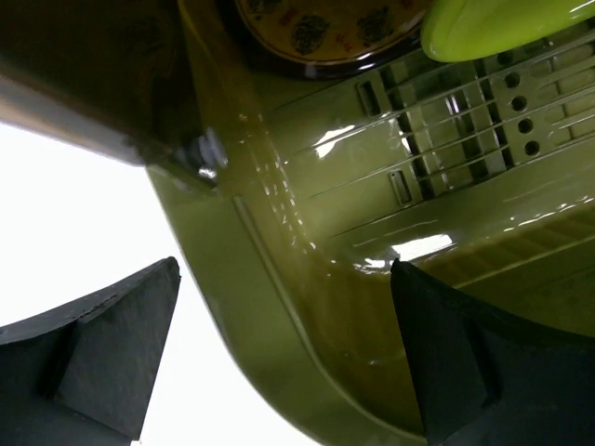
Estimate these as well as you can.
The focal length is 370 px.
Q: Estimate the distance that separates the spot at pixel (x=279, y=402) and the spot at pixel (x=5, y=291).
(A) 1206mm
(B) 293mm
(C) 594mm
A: (B) 293mm
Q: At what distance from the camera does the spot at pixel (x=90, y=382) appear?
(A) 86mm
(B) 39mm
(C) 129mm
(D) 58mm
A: (A) 86mm
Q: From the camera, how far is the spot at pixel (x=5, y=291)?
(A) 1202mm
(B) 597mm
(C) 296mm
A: (C) 296mm
